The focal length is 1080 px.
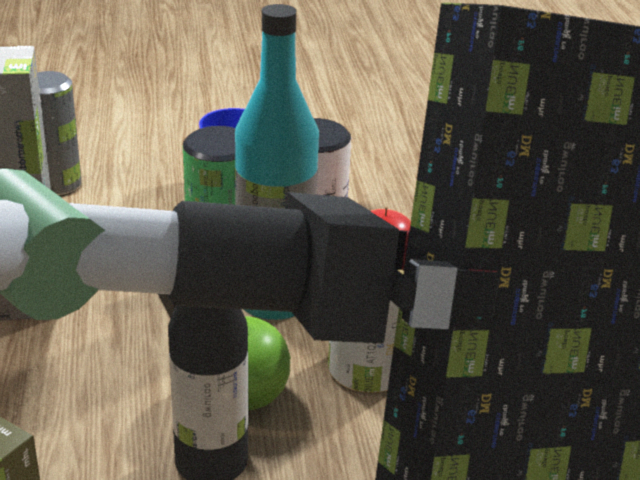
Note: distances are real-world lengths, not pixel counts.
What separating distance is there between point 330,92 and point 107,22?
408 mm

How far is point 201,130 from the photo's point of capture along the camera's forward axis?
113.7 cm

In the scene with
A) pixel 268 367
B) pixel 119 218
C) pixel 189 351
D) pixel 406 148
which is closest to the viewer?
pixel 119 218

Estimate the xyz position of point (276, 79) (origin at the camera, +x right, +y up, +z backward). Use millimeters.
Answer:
(-38, 139, -934)

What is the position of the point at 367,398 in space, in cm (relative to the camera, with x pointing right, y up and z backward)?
(4.2, -14.1, -95.8)

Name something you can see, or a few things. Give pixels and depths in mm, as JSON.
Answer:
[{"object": "can", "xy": [60, 131], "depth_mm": 1181}]

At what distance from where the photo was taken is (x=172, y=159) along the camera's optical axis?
1.307 meters

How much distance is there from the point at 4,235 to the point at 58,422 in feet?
1.556

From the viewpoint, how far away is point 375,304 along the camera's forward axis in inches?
20.86

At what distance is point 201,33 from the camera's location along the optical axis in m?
1.637

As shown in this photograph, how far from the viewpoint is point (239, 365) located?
0.812 meters

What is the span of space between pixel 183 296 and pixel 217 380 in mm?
282

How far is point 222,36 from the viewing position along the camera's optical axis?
163.0cm

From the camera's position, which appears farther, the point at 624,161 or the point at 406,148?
the point at 406,148

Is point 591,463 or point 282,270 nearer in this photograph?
point 282,270

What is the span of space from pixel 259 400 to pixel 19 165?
0.294 meters

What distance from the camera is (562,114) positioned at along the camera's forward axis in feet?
1.788

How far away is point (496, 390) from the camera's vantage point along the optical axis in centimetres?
56.5
